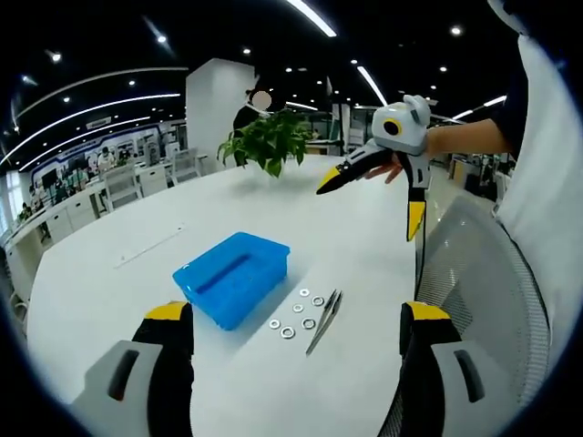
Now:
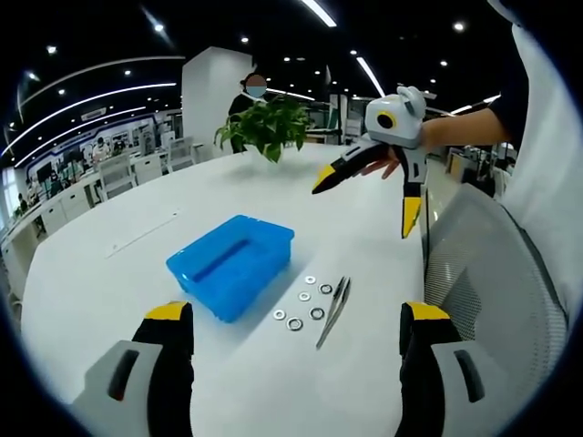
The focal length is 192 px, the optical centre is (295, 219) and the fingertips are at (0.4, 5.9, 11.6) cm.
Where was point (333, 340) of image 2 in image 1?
[323, 348]
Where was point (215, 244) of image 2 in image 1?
[218, 259]
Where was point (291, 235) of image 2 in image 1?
[287, 251]
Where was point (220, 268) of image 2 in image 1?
[222, 281]
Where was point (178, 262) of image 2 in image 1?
[184, 275]
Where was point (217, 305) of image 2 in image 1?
[218, 315]
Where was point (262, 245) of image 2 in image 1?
[261, 260]
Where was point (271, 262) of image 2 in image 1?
[268, 276]
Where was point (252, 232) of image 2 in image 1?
[252, 248]
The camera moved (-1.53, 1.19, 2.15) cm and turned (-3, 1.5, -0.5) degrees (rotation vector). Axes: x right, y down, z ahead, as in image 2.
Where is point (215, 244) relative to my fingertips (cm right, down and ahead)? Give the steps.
In image 1: (218, 259)
Lens distortion: small
With the camera's turn undone = (218, 259) rotated by (3, -1.5, 0.5) degrees = (213, 248)
Shift in y = 248 - 244 = 4 px, too small to triangulate
Depth ≈ 30.0 cm
Right of the camera ≈ -13.3 cm
Down from the camera ≈ 4.1 cm
From the fingertips = (right, down, depth) - fingertips = (-13.3, 4.1, 30.0) - (0.4, 5.9, 11.6) = (-13.7, -1.8, 18.4) cm
Is that point where the fingertips would close? no
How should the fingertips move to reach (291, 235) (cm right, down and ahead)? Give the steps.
In image 1: (287, 251)
Lens distortion: small
With the camera's turn undone = (287, 251) rotated by (3, -1.5, 0.5) degrees = (282, 241)
Shift in x = 282 - 291 = -9 px, too small to triangulate
Depth ≈ 29.2 cm
Right of the camera = (x - centre x) * depth / focal length = (291 - 295) * 29.2 / 192 = -0.6 cm
Down from the camera = (y - centre y) * depth / focal length = (235 - 219) * 29.2 / 192 = 2.4 cm
From the fingertips = (right, down, depth) - fingertips = (-0.6, 2.4, 29.2) - (0.4, 5.9, 11.6) = (-1.0, -3.5, 17.6) cm
Is that point where the fingertips would close? no
